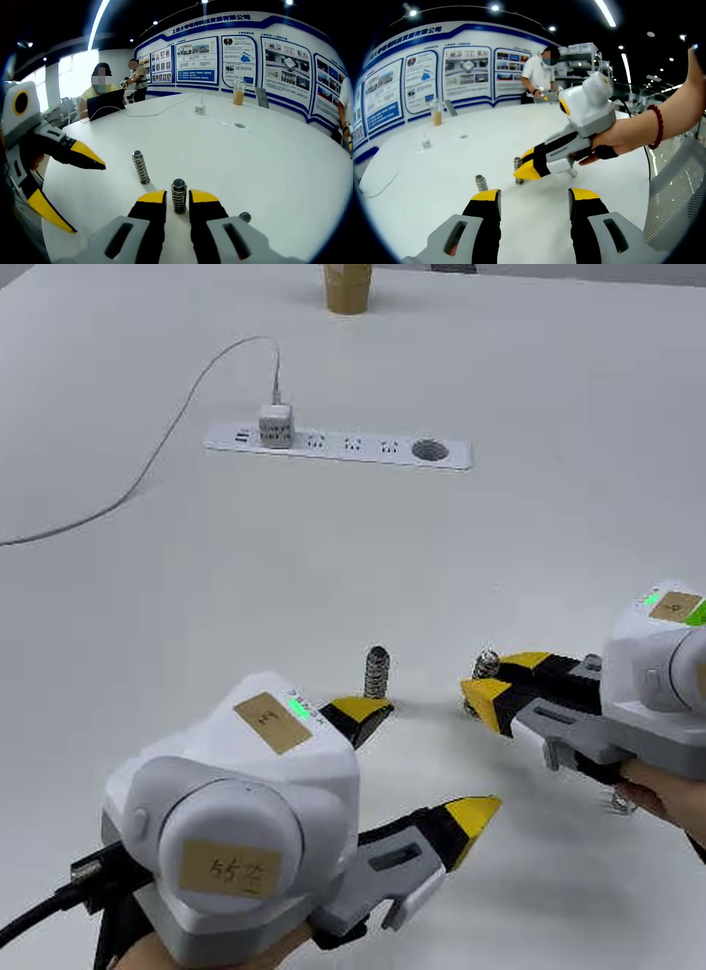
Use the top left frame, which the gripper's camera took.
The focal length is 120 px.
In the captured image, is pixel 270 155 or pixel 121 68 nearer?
pixel 270 155

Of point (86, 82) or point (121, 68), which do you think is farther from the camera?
point (121, 68)

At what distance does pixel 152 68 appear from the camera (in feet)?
10.726

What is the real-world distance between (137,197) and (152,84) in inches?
157.10

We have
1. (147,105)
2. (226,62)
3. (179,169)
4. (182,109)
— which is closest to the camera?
(179,169)

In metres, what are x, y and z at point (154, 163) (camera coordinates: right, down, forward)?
(-0.046, 0.053, 0.213)

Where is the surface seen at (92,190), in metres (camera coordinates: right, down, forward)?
(-0.147, 0.093, 0.142)

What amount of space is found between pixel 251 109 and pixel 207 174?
0.633 meters

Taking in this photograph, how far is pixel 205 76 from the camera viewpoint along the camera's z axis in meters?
2.158

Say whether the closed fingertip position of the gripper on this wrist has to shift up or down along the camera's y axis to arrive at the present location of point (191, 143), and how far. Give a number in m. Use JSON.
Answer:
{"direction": "up", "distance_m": 0.044}

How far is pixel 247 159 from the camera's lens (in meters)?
0.210

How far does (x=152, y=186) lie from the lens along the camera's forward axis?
16.5cm

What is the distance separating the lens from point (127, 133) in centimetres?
32.9

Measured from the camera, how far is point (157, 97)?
363.2cm

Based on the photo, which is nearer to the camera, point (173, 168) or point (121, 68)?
point (173, 168)

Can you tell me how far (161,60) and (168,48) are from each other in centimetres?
45.4

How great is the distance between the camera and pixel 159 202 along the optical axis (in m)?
0.072

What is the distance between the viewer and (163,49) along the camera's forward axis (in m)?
2.602

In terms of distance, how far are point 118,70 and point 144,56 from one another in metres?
1.262

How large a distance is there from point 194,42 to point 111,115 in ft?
8.194

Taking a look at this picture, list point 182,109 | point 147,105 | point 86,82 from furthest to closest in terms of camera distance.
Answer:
point 86,82 > point 147,105 > point 182,109

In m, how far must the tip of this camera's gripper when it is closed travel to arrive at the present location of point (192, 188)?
0.043

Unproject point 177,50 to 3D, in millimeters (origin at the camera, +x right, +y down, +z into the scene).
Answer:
(-16, -2125, 2323)

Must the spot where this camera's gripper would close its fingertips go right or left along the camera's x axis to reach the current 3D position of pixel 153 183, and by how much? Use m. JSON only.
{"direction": "left", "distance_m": 0.043}

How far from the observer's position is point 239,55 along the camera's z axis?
4.758 ft

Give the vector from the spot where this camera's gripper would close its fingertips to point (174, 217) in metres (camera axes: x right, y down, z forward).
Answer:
(-0.009, 0.040, -0.007)

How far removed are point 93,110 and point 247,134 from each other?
68.5 cm
